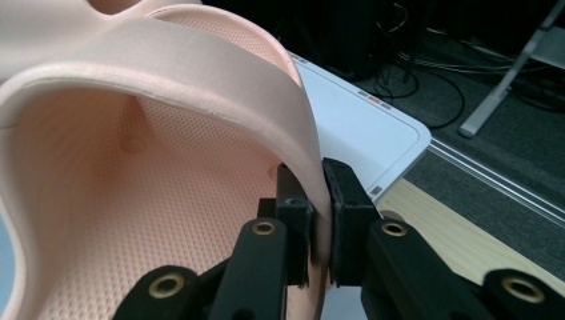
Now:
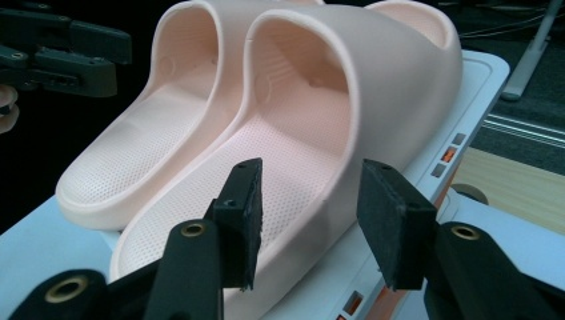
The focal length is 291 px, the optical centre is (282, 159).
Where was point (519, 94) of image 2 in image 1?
[473, 132]
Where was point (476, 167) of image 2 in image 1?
[406, 199]
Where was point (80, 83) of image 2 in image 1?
moved
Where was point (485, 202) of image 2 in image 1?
hidden
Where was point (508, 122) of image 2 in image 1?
[458, 155]
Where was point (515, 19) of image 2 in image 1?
[488, 63]
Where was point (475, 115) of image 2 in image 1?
[393, 172]
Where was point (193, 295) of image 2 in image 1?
on the gripper
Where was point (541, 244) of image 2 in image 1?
hidden
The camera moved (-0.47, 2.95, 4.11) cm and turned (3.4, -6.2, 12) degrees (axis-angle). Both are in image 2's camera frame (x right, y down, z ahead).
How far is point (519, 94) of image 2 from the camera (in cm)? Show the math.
Same point in image 1: (473, 132)
Lens distortion: small
Without the rotation = (473, 132) rotated by (-3.4, 6.2, -12) degrees = (511, 102)
Shift in x = 511 - 519 = -8 px, too small to triangulate
Depth ≈ 122.5 cm
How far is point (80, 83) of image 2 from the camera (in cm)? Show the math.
Same point in image 1: it moved, so can't triangulate
Depth ≈ 18.2 cm
